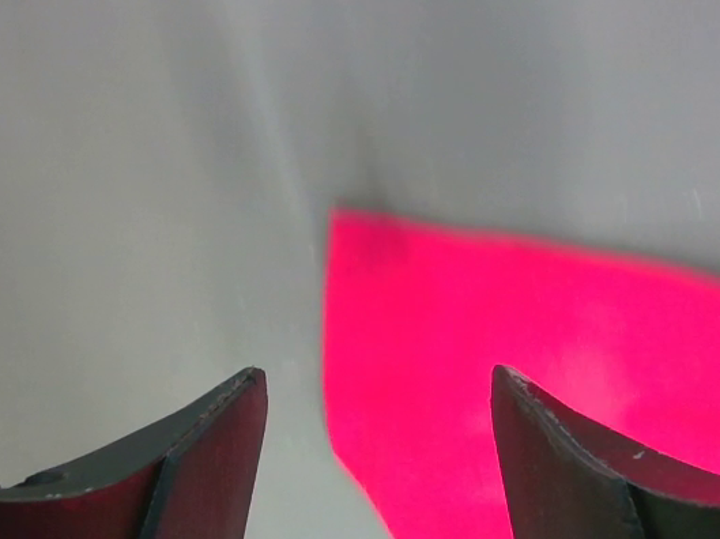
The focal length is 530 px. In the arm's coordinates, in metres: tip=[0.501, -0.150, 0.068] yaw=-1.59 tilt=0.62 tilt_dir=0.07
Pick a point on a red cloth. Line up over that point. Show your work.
Red cloth: at (675, 357)
Going straight down, the gripper lands at: (385, 335)
Error right in the picture ≈ 0.099 m
Error up in the picture ≈ -0.005 m
Picture right, in the arm's axes = (cos(yaw), sin(yaw)) = (cos(-1.59), sin(-1.59)) = (-0.019, -1.000)
Picture up, in the arm's axes = (-sin(yaw), cos(yaw)) = (1.000, -0.019)
Move = error right * picture right + error up * picture up = 0.099 * (-0.019, -1.000) + (-0.005) * (1.000, -0.019) = (-0.007, -0.099) m
Goal = tip + move = (0.501, -0.150) + (-0.007, -0.099) = (0.494, -0.249) m
Distance to move = sqrt((-0.007)^2 + (-0.099)^2) = 0.099 m
Lined up to begin with (within 0.02 m)? 0.099 >= 0.02, so no
